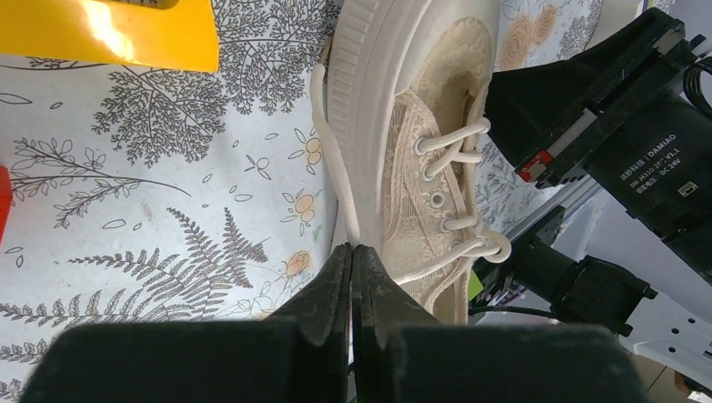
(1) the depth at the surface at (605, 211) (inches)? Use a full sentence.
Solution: The distance between the lens and the surface at (605, 211) is 29.3 inches.
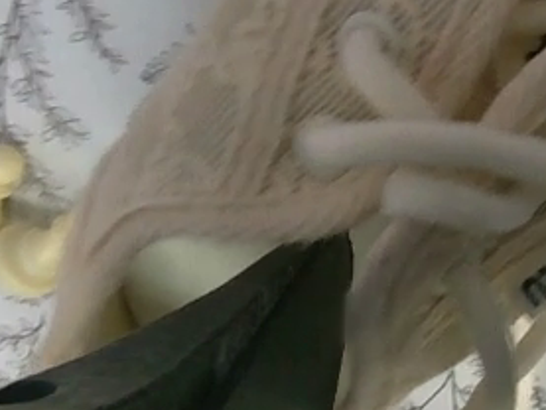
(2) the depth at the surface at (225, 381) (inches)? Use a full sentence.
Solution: The distance between the lens and the surface at (225, 381) is 3.6 inches.
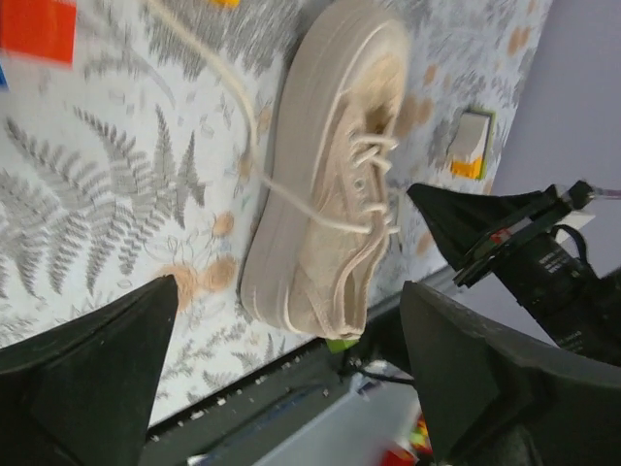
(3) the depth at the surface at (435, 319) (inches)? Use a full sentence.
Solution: The distance between the lens and the surface at (435, 319) is 4.6 inches.
